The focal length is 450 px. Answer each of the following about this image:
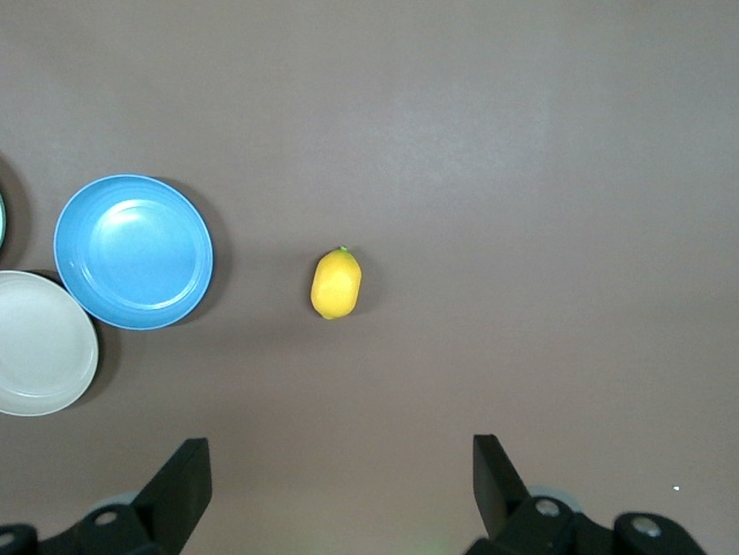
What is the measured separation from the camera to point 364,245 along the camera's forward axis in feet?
1.919

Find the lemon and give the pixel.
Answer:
(336, 285)

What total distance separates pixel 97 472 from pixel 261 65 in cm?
60.3

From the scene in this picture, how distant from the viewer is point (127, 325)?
0.575m

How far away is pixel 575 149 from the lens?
56.7 centimetres

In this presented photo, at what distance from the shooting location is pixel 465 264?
591 millimetres

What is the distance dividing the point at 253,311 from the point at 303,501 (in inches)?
11.41

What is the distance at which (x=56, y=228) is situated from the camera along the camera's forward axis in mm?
574

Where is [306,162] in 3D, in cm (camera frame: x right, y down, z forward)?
(-8.3, -14.8, 56.5)

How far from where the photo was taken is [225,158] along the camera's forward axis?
0.563 meters

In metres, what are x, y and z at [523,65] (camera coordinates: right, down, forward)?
(0.187, -0.264, 0.549)

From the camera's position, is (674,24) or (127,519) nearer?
(127,519)

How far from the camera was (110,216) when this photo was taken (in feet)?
1.852

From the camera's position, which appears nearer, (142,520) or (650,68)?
(142,520)

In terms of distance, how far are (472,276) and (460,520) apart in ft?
1.200

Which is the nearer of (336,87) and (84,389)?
(336,87)

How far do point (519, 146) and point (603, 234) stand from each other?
163mm

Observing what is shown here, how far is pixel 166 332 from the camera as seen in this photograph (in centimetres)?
60.0
